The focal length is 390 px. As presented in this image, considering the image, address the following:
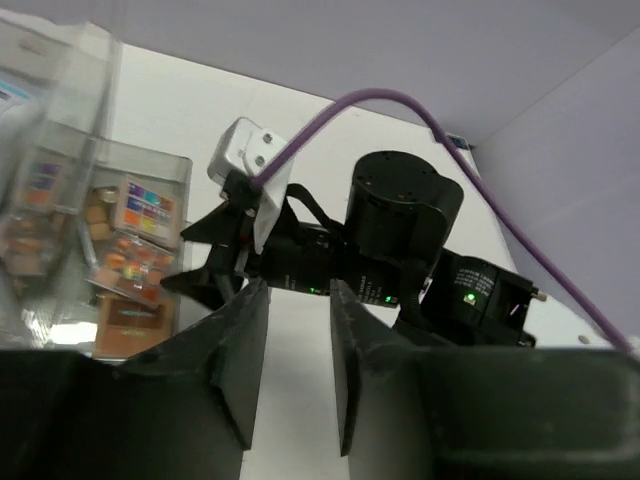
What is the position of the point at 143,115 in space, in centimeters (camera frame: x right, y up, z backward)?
(-22.8, 17.3, -52.6)

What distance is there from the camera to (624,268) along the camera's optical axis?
68.8 cm

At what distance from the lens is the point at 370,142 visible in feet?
2.450

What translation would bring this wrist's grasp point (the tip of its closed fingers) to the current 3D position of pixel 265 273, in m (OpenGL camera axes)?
(-0.029, -0.005, -0.140)

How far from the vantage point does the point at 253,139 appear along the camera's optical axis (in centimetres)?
23.6

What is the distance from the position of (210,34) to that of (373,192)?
19.10 inches

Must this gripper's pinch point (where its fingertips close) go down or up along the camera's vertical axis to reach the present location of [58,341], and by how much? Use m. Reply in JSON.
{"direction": "down", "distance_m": 0.078}

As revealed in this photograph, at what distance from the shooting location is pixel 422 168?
9.85 inches

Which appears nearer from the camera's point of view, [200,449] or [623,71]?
[200,449]

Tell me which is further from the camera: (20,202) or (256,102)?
(256,102)

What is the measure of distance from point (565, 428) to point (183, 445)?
5.5 cm

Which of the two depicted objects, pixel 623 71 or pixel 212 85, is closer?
pixel 212 85

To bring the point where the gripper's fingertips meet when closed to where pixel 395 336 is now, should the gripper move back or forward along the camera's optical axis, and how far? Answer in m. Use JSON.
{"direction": "back", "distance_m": 0.059}

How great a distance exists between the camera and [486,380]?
32 millimetres

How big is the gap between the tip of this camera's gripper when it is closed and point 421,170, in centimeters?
14.0

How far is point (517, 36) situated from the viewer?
670 mm

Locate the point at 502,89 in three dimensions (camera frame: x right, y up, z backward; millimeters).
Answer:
(386, 313, -790)

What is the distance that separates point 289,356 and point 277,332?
0.033 metres

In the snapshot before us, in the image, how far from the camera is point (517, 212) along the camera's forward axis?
868mm

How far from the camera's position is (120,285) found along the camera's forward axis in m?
0.387

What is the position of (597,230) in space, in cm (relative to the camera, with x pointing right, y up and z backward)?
(53.5, 2.5, -72.9)

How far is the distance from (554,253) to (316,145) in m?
0.535

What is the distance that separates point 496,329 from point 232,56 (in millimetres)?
565

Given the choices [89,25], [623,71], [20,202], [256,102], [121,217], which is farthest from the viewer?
[623,71]

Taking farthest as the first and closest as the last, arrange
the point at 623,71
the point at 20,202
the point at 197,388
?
the point at 623,71 → the point at 20,202 → the point at 197,388

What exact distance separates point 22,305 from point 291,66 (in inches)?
21.50

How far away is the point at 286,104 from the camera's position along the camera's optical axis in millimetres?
675
